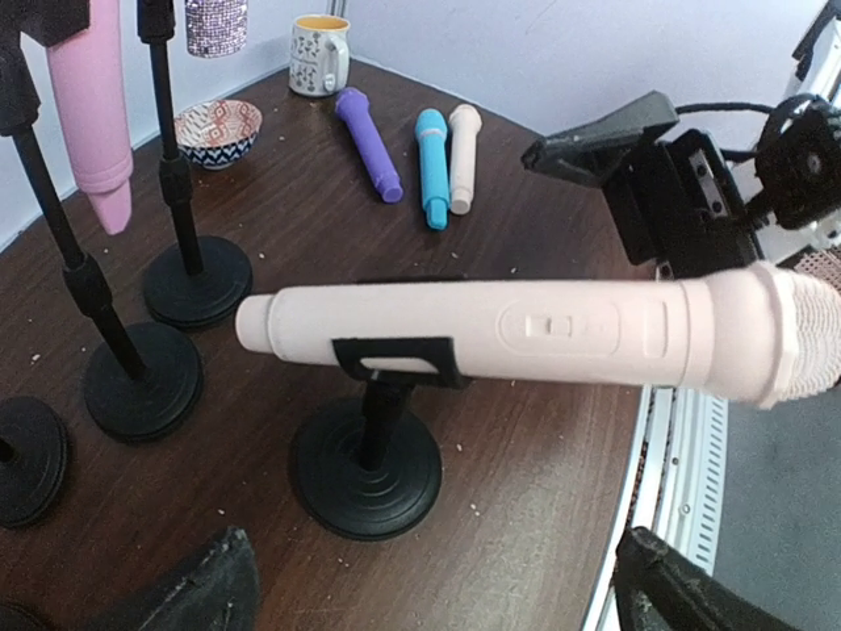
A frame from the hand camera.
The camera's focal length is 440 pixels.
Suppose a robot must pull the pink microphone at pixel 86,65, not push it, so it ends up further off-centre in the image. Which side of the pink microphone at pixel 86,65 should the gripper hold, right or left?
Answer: left
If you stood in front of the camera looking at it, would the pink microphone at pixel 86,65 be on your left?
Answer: no
